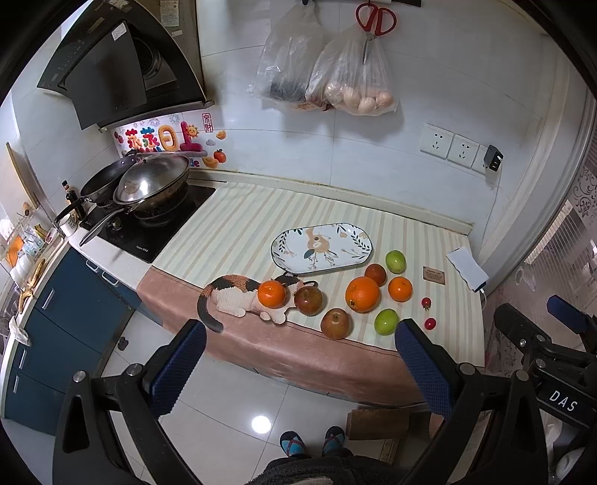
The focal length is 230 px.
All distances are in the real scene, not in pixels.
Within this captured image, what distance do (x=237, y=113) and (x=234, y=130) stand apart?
0.227 feet

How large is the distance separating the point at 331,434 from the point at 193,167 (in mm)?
1446

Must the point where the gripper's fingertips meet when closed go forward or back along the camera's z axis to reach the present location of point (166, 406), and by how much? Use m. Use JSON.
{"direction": "back", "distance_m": 0.064}

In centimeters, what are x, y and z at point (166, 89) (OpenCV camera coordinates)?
(-46.0, -56.1, 53.3)

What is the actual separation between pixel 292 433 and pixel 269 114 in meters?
1.39

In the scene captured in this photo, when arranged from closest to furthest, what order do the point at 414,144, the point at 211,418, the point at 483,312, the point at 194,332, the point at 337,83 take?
1. the point at 194,332
2. the point at 337,83
3. the point at 414,144
4. the point at 483,312
5. the point at 211,418

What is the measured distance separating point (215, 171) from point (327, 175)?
0.48 meters

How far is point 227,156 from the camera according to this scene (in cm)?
81.8

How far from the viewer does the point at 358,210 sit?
2.518ft

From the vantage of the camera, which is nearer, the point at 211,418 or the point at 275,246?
the point at 275,246

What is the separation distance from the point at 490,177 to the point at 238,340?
0.87 m

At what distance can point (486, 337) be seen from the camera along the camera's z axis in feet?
1.99

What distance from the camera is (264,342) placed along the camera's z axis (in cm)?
47.5

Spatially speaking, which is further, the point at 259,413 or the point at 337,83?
the point at 259,413

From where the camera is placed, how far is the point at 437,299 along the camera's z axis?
1.756 feet

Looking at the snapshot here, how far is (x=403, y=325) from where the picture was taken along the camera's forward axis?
10.5cm

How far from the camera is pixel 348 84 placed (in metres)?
0.44

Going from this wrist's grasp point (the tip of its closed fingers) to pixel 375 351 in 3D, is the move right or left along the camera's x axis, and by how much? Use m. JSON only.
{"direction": "right", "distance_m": 0.168}

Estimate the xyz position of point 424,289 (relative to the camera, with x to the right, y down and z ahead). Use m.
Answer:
(0.339, 0.100, 0.556)

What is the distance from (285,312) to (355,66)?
62.0 centimetres

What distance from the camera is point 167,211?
0.70m

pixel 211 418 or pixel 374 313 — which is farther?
pixel 211 418

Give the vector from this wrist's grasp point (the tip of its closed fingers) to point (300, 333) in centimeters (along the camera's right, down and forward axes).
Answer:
(0.1, 14.4, 35.8)

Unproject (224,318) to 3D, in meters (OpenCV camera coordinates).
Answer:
(-0.182, 0.155, 0.511)

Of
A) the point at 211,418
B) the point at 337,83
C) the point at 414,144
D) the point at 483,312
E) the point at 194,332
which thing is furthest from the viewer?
the point at 211,418

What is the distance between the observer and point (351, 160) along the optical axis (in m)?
0.68

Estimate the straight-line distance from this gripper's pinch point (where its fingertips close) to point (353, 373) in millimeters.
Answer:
386
